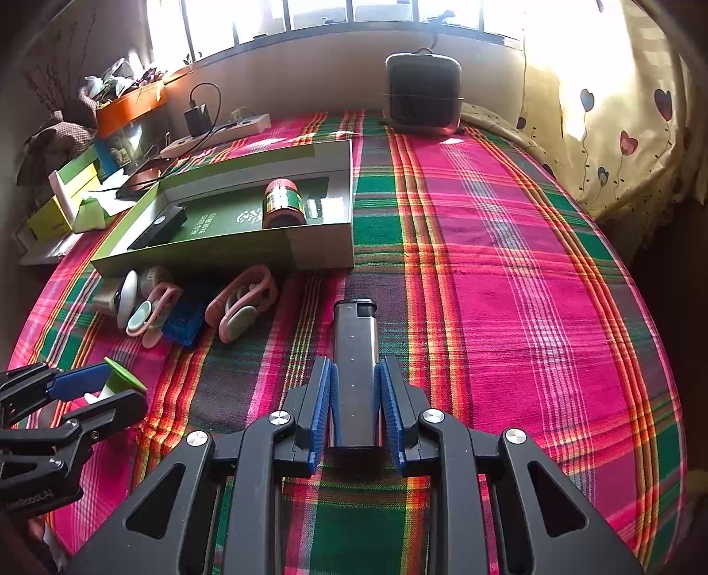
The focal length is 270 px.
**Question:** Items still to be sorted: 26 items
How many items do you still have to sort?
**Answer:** 26 items

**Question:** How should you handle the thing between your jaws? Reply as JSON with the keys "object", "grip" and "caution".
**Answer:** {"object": "grey lighter", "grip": "hold it by the sides with gentle, steady pressure", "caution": "avoid pressing the top end or crushing the body"}

**Question:** the spot at [278, 219] or the spot at [516, 374] nearer to camera
**Answer:** The spot at [516, 374].

**Question:** Depth reading at the silver lighter at [355, 354], in inches? No need to be exact. Spell it out.
**Answer:** Five inches.

**Question:** which of the spot at [232, 149] and the spot at [232, 442] does the camera see from farther away
**Answer:** The spot at [232, 149].

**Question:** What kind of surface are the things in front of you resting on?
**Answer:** They are on a table covered with a bright pink, green and yellow plaid cloth.

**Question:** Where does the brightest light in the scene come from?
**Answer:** The window at the back

